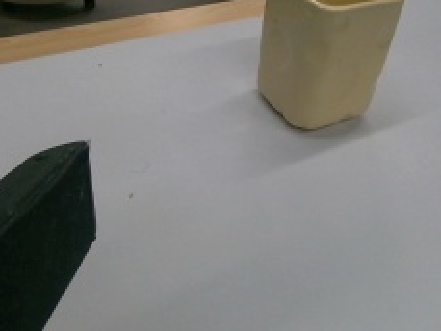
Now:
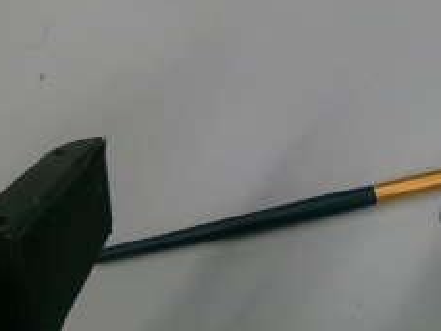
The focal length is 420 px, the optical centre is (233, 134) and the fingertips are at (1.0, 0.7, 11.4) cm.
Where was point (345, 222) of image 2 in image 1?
out of view
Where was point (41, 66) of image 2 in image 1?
[134, 188]
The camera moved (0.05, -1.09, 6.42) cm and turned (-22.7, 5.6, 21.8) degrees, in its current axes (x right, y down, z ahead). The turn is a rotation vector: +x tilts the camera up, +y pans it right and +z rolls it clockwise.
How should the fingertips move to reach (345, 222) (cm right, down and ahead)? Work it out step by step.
Match in image 1: out of view, so can't triangulate
Depth by eye ≈ 16.2 cm
Right of the camera = (x - centre x) · depth / focal length = (345 - 233) · 16.2 / 420 = 4.3 cm
Down from the camera = (y - centre y) · depth / focal length = (222 - 134) · 16.2 / 420 = 3.4 cm
Offset = (right, down, depth) - fingertips = (4.3, 3.4, 16.2) - (1.0, 0.7, 11.4) = (3.3, 2.7, 4.8) cm
Between the fingers? no
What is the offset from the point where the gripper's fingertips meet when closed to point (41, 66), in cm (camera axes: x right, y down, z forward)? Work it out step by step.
Match in image 1: (134, 188)
Lens distortion: small
With the camera's turn undone = (134, 188) rotated by (22.7, -5.6, -21.8) degrees = (85, 65)
Parallax in x = 85 - 41 = 44 px
Pixels from centre = 85 - 233 = -148 px
Depth = (focal length · move right - pixels from centre · move ahead) / parallax = (420 · 0.05 - (-148) · 6.42) / 44 = (21 - (-950.16)) / 44 = 971.16 / 44 = 22.1 cm
Right of the camera = (x - centre x) · depth / focal length = (41 - 233) · 22.1 / 420 = -10.1 cm
Down from the camera = (y - centre y) · depth / focal length = (66 - 134) · 22.1 / 420 = -3.6 cm
Offset = (right, down, depth) - fingertips = (-10.1, -3.6, 22.1) - (1.0, 0.7, 11.4) = (-11.1, -4.3, 10.7) cm
Between the fingers? no
